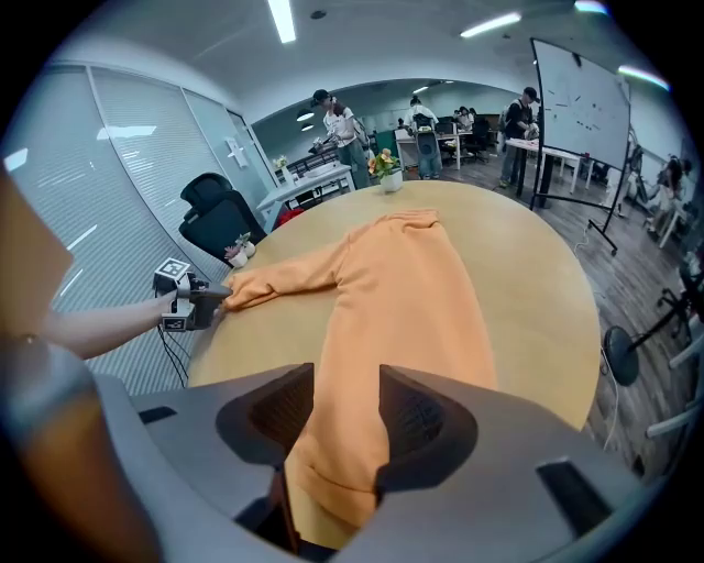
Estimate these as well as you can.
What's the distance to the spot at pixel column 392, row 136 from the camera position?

roughly 277 centimeters

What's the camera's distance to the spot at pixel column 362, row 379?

roughly 18 centimeters

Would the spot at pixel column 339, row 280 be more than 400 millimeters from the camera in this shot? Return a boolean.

false

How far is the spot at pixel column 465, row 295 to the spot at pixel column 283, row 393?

roughly 24 centimeters

